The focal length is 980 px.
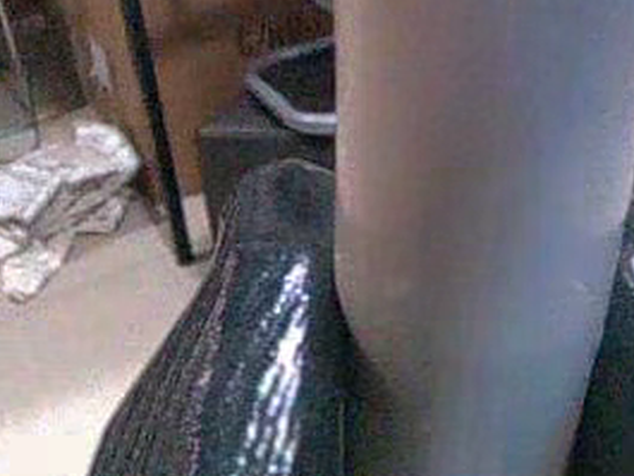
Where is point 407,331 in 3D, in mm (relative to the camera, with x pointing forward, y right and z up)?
(67, 6, -6)

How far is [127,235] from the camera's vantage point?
1.40m

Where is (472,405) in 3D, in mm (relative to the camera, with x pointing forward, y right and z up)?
(69, 11, -12)

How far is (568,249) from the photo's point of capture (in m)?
0.06

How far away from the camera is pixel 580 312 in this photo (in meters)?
0.07

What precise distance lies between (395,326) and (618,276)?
0.02 m

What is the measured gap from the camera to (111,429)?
0.216 feet

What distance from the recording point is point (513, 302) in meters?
0.06

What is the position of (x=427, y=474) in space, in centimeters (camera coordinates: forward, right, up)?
(7.5, 0.8, -1.8)

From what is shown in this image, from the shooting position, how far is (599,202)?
0.197 ft

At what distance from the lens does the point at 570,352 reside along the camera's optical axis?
6.8 cm

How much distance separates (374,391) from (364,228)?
0.047 ft

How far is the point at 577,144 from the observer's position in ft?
0.18

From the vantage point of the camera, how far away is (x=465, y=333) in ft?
0.21
